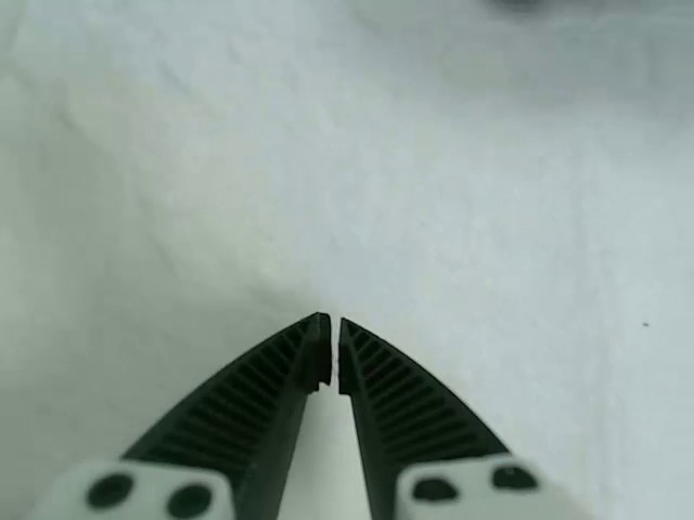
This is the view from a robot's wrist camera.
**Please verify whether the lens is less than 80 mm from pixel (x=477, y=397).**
no

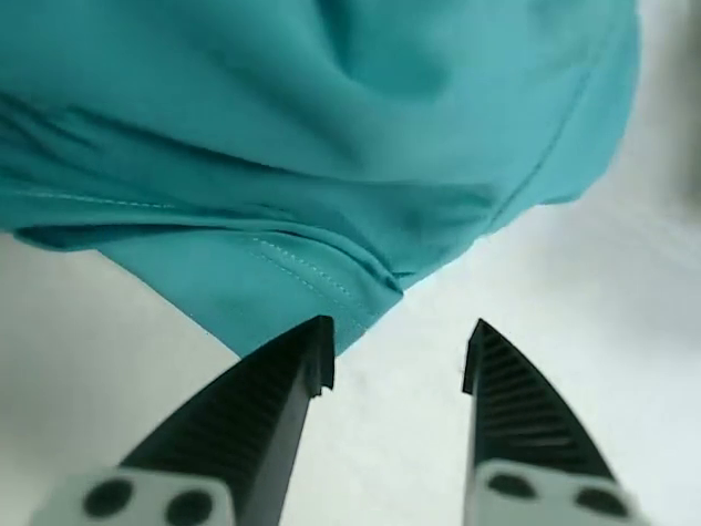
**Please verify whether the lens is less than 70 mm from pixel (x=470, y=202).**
no

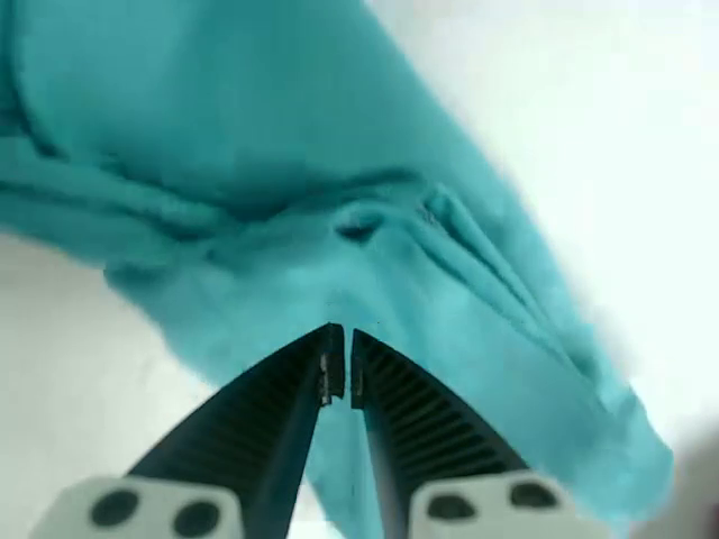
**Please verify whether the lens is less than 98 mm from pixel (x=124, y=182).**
no

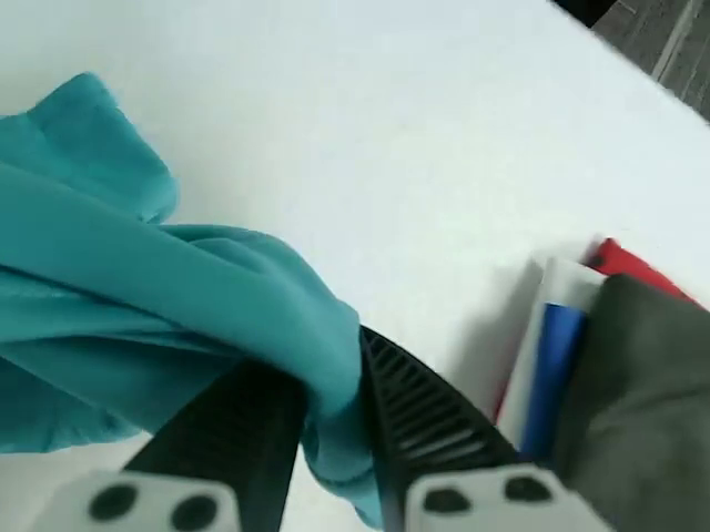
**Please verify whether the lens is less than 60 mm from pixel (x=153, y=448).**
no

